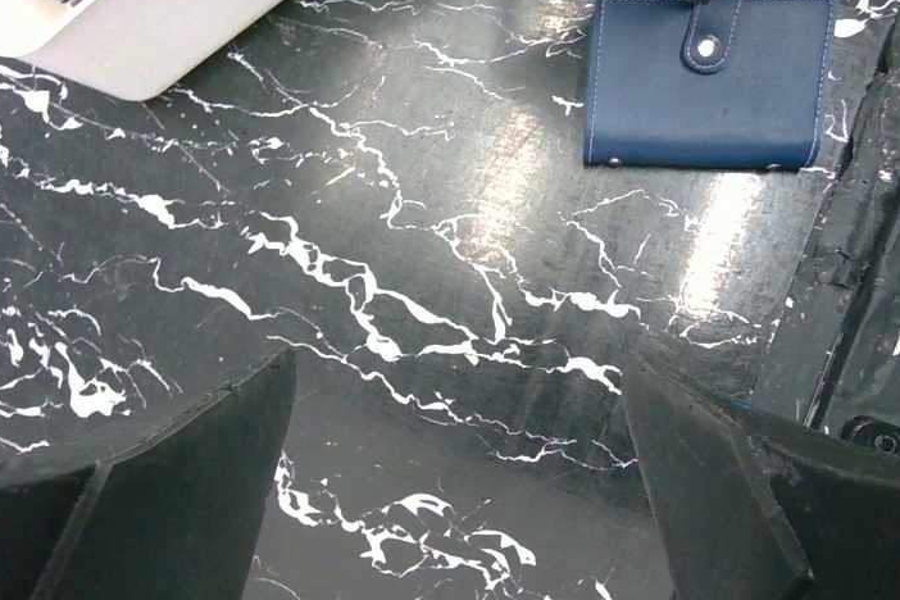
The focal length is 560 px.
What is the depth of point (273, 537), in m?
0.320
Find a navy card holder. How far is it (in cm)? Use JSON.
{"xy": [707, 71], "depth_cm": 25.8}
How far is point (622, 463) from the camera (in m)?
0.283
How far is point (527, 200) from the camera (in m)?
0.288
